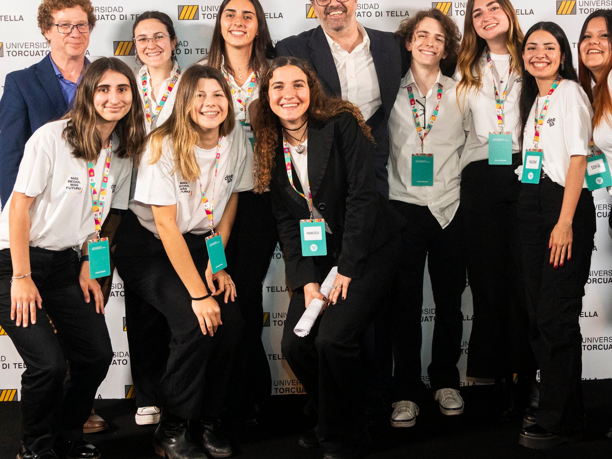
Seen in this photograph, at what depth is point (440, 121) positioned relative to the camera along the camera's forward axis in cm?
311

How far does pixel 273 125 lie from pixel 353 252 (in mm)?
674

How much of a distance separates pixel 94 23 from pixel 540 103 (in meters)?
2.32

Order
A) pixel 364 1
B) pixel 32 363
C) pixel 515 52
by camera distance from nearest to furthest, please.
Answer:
pixel 32 363 → pixel 515 52 → pixel 364 1

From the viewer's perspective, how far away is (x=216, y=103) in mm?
2657

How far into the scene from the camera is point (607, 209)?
365 cm

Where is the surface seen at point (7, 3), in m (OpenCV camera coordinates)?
(-1.66, -1.26, 3.53)

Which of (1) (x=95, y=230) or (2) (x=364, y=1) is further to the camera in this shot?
(2) (x=364, y=1)

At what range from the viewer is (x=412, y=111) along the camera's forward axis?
3139 millimetres

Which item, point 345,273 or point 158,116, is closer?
point 345,273

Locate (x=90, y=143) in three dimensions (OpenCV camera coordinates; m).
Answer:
(-0.88, -0.35, 2.59)

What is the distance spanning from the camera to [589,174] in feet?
8.85

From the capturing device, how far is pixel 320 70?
3.10 m

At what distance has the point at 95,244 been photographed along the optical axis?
8.91 feet

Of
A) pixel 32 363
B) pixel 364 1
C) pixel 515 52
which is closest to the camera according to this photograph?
pixel 32 363

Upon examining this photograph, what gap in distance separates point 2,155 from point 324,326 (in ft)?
5.73

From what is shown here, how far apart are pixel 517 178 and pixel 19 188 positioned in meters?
2.18

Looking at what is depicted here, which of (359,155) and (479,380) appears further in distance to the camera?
(479,380)

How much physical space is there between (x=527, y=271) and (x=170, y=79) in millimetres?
1988

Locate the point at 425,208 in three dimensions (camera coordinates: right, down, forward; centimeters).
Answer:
(60, -10, 311)

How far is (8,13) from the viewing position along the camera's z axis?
11.6 feet

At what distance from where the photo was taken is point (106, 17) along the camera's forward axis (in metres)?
3.53

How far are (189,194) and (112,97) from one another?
0.51 meters
